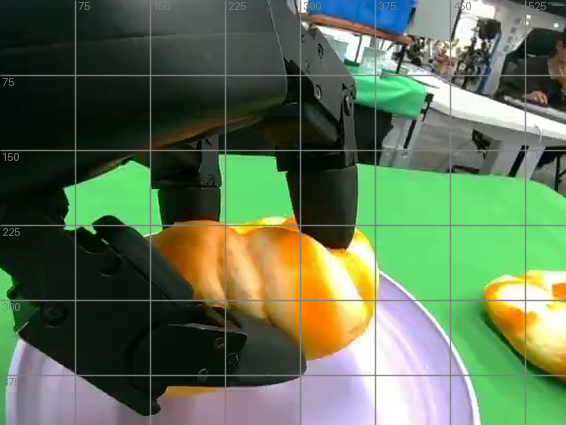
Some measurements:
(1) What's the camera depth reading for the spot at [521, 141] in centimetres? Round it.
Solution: 102
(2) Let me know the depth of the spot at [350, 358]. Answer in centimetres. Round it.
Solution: 21
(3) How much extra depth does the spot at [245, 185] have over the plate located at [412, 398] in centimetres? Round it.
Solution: 22
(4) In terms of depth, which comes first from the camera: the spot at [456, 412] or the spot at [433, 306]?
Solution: spot at [456, 412]
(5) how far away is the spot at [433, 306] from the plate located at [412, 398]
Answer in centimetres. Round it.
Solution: 9
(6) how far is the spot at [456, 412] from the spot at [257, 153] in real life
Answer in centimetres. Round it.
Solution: 71
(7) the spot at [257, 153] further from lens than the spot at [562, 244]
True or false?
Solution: True
